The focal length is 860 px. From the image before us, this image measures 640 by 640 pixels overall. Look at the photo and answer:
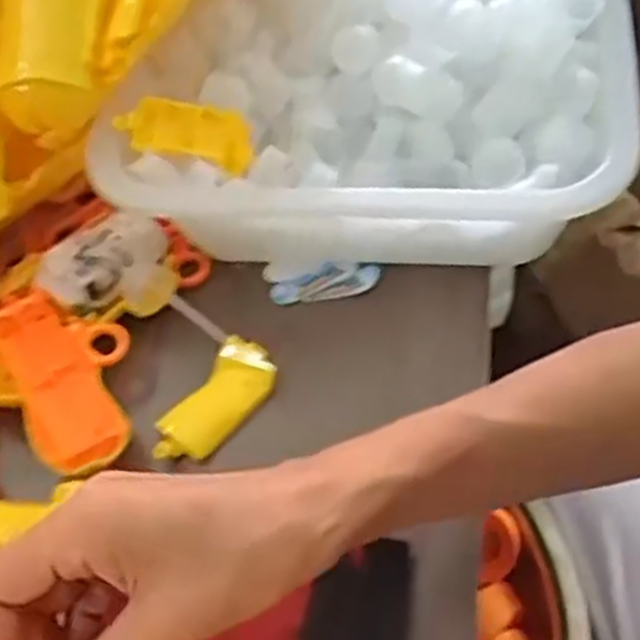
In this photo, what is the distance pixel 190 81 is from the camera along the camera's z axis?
0.556 meters

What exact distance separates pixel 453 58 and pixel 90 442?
0.304 meters

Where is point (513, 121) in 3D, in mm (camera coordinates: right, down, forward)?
(113, -115, 494)

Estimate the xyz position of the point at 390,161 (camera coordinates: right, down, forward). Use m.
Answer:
(0.043, -0.095, 0.519)

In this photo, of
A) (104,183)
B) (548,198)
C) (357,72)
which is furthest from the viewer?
(357,72)

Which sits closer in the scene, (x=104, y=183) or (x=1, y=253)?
(x=104, y=183)

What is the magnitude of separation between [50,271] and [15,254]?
63 millimetres

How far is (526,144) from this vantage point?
0.482 metres

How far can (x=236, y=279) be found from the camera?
526 mm

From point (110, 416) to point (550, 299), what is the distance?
43.0 centimetres

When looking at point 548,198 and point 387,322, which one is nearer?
point 548,198

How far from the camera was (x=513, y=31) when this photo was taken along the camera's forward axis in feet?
1.692

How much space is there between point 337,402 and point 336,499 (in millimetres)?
188

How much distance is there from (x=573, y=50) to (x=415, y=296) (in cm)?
17.2

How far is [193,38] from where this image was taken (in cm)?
54.4

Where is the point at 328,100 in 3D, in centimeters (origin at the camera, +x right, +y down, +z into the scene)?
(0.6, -13.3, 52.5)

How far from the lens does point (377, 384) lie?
1.603ft

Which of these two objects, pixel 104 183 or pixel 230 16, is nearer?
pixel 104 183

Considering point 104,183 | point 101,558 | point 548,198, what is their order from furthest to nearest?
point 104,183 → point 548,198 → point 101,558

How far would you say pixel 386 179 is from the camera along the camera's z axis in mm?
518

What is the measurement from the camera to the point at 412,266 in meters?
0.512

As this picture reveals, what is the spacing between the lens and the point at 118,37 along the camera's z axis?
0.471m

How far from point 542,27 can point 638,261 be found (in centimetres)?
22.1
